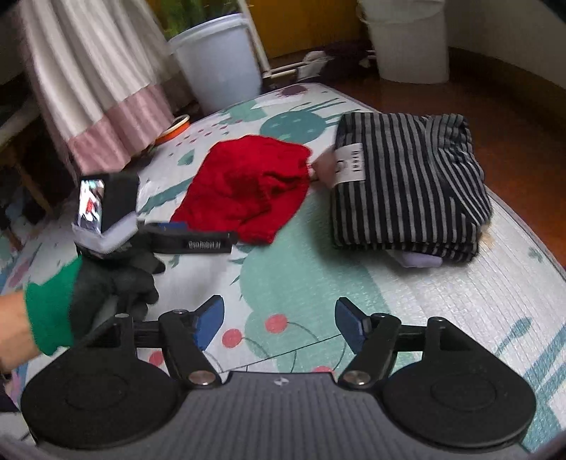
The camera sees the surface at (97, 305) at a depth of 18.6 centimeters.
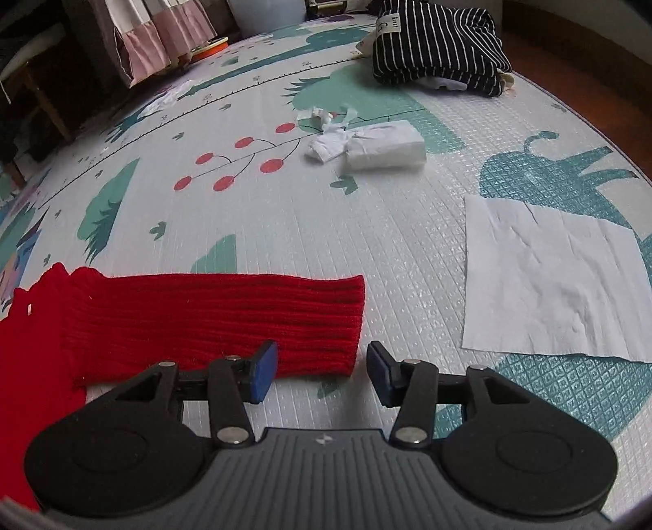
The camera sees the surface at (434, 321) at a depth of 16.3 centimeters.
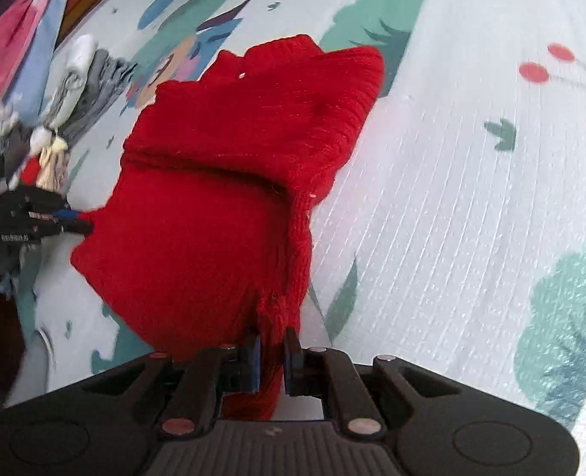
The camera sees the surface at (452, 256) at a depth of 14.6 centimeters.
